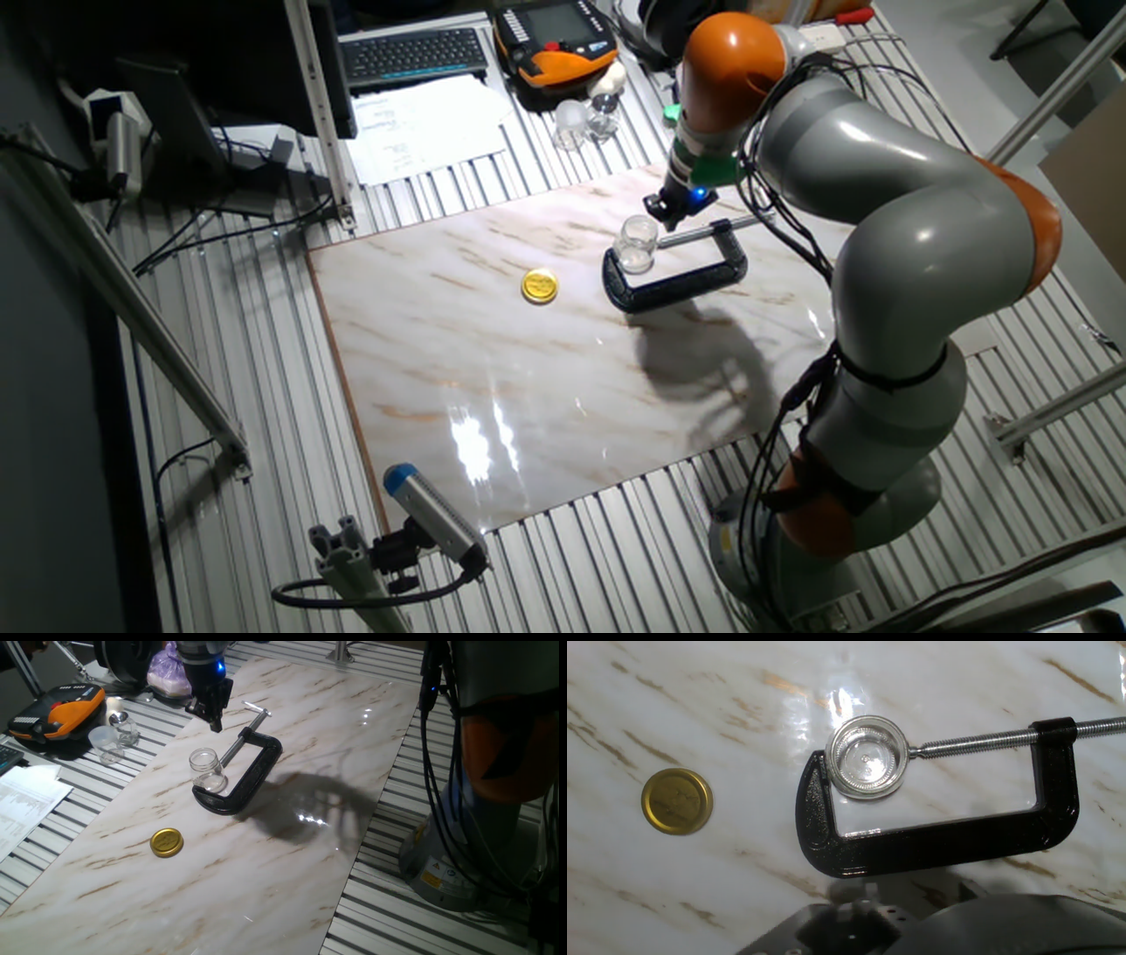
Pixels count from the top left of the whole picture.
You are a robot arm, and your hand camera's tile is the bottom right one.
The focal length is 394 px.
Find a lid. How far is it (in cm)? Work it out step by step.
Position in the image: (676, 802)
Endpoints: (641, 802), (712, 802)
Size in pixels = 712 − 641 = 71 px
Physical size ≈ 7.5 cm
Depth = focal length × physical size ÷ size in pixels = 394 × 7.5 ÷ 71 = 41.6 cm
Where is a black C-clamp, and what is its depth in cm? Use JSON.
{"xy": [934, 841], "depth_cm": 42.1}
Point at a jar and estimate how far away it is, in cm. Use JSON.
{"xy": [867, 756], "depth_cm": 42.5}
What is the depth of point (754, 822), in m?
0.432
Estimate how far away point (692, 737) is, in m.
0.425
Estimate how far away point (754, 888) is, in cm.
43.7
